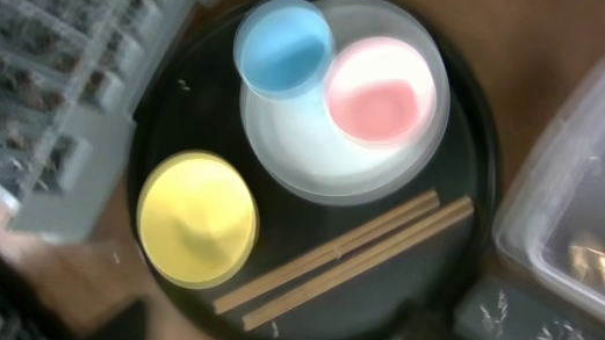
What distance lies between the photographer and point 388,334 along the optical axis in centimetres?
33.7

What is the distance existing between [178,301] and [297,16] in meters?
0.30

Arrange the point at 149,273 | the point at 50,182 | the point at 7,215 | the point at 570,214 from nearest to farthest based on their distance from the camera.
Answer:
1. the point at 570,214
2. the point at 50,182
3. the point at 149,273
4. the point at 7,215

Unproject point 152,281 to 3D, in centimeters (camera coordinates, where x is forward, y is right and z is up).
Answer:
(40.6, -16.7, -12.4)

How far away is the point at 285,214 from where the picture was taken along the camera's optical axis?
0.37 m

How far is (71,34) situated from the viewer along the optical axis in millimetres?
439

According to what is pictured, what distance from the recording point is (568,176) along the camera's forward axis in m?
0.25

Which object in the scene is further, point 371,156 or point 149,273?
point 149,273

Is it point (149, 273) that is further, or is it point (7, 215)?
point (7, 215)

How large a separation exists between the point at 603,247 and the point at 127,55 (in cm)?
43.4

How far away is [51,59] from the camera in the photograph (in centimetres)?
44.4

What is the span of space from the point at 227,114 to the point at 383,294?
237mm

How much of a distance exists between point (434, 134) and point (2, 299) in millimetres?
516

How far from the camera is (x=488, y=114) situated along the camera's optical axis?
331mm

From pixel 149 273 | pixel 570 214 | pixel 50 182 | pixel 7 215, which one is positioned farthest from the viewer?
pixel 7 215

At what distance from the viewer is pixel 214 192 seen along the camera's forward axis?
0.38 meters

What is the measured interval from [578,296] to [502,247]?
0.282 feet

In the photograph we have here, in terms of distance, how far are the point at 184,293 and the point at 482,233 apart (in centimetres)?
29.2

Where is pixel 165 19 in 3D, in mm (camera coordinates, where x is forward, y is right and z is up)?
(373, -139, 153)

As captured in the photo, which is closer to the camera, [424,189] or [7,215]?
[424,189]

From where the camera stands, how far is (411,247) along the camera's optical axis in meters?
0.34

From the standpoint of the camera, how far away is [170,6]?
370 mm

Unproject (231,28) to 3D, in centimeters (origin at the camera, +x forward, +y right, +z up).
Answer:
(39.8, -7.6, 15.1)
